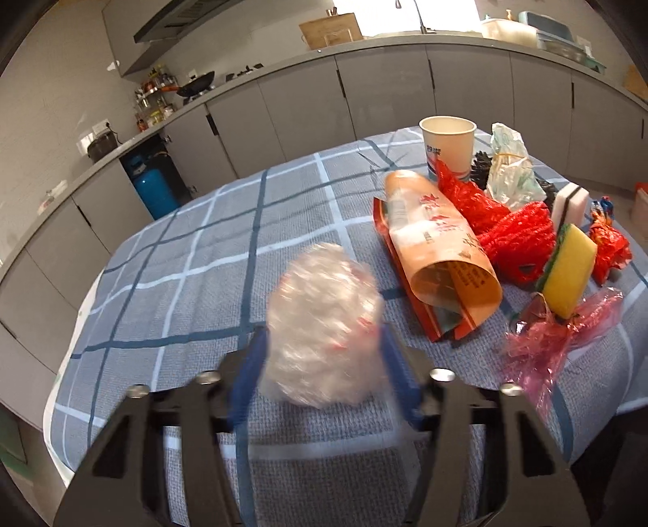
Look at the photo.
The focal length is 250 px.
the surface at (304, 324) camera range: 12 centimeters.
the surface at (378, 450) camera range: 11 centimeters.
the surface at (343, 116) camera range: 109 centimeters.
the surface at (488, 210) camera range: 17 centimeters.
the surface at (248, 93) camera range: 108 centimeters.
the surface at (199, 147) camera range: 139 centimeters.
